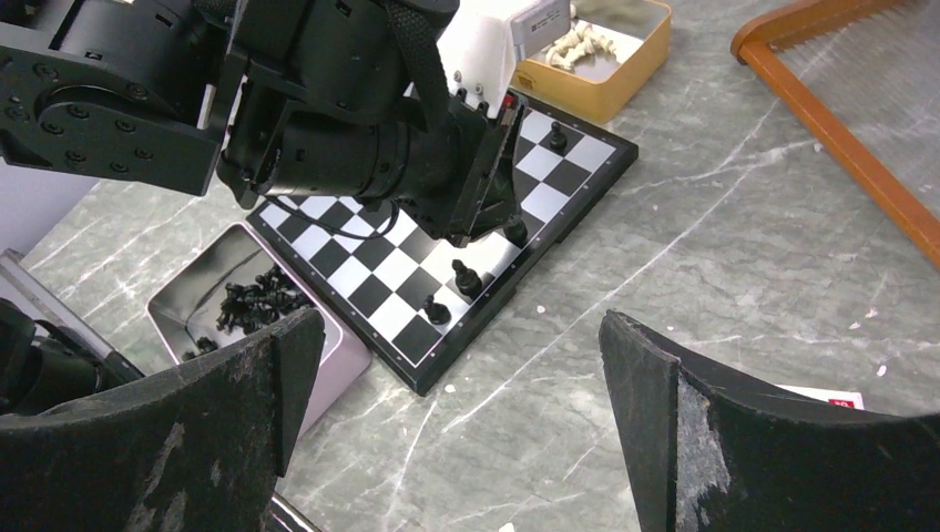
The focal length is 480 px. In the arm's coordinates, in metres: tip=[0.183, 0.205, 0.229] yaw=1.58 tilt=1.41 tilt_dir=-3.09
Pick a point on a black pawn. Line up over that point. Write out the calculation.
Black pawn: pixel (468, 282)
Spot straight below the gripper: (551, 448)
Offset right in the image: about -0.055 m
Offset up in the image: about 0.124 m
Image right, in the arm's axes = (cos(yaw), sin(yaw)) = (cos(1.58), sin(1.58)) = (-0.009, 1.000)
Image up, in the arm's axes = (-sin(yaw), cos(yaw)) = (-1.000, -0.009)
Move = offset right * image right + offset up * image up = -0.055 * (-0.009, 1.000) + 0.124 * (-1.000, -0.009) = (-0.124, -0.056) m
New position = tip + move = (0.183, 0.205) + (-0.124, -0.056) = (0.059, 0.149) m
Length of the move = sqrt((-0.124)^2 + (-0.056)^2) = 0.136 m
Lined up before moving (within 0.02 m)? 0.136 >= 0.02, so no
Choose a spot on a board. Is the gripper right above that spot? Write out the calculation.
Board: pixel (374, 277)
Spot straight below the gripper: (551, 448)
Offset right in the image: about -0.143 m
Offset up in the image: about 0.144 m
Image right, in the arm's axes = (cos(yaw), sin(yaw)) = (cos(1.58), sin(1.58)) = (-0.009, 1.000)
Image up, in the arm's axes = (-sin(yaw), cos(yaw)) = (-1.000, -0.009)
Move = offset right * image right + offset up * image up = -0.143 * (-0.009, 1.000) + 0.144 * (-1.000, -0.009) = (-0.143, -0.144) m
New position = tip + move = (0.183, 0.205) + (-0.143, -0.144) = (0.040, 0.061) m
Length of the move = sqrt((-0.143)^2 + (-0.144)^2) = 0.203 m
Lined up (within 0.02 m)? 0.203 >= 0.02, so no
